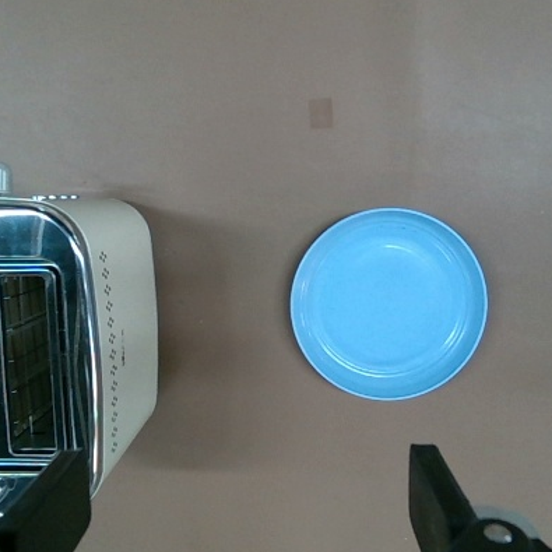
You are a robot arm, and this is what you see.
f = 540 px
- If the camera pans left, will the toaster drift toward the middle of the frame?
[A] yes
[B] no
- [A] yes
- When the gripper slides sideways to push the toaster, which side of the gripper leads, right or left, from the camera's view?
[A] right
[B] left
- [B] left
